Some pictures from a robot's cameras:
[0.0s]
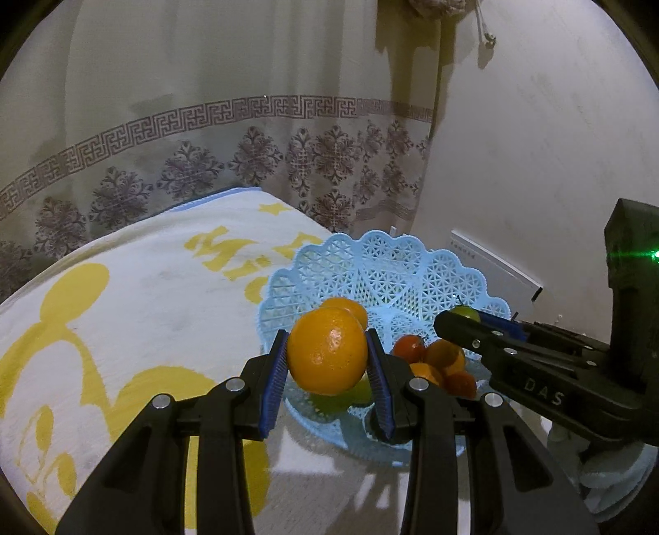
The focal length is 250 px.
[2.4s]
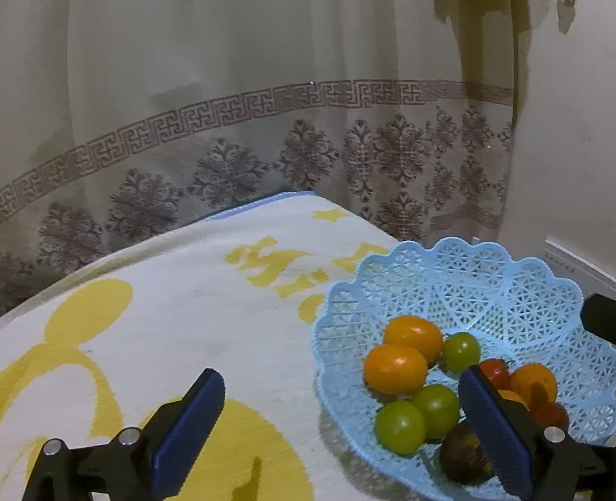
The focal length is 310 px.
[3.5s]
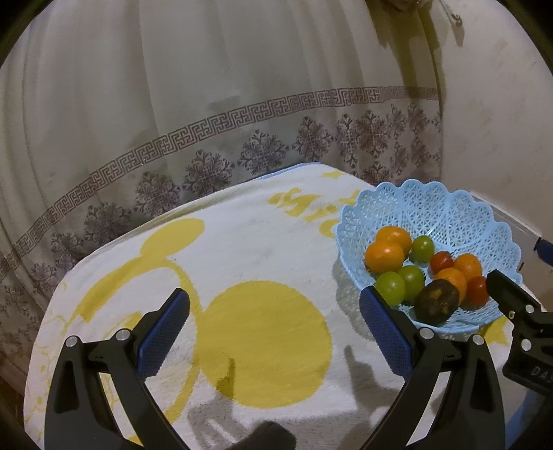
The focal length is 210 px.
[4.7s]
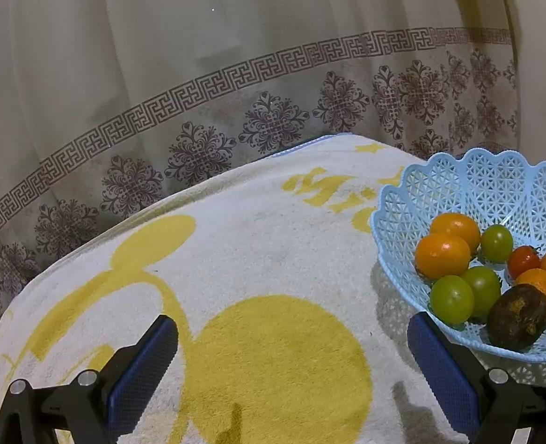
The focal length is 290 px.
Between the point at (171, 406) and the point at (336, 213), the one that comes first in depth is the point at (171, 406).
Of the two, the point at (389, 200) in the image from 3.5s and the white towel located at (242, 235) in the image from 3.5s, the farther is the white towel located at (242, 235) in the image from 3.5s.
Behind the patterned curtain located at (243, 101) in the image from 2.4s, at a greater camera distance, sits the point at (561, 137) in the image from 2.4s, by 0.12 m.
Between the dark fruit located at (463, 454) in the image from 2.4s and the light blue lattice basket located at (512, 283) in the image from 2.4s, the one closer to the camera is the dark fruit.
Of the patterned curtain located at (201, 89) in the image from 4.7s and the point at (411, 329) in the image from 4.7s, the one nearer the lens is the point at (411, 329) in the image from 4.7s.
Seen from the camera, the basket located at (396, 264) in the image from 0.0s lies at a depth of 0.26 m.
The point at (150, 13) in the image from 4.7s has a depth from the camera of 0.38 m.
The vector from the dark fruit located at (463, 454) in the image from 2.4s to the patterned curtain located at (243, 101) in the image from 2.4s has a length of 0.54 m.
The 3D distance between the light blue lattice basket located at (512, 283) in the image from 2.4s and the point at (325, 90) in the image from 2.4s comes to 0.47 m.
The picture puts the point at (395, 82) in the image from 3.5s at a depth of 0.57 m.
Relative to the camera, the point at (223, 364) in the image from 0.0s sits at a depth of 0.20 m.
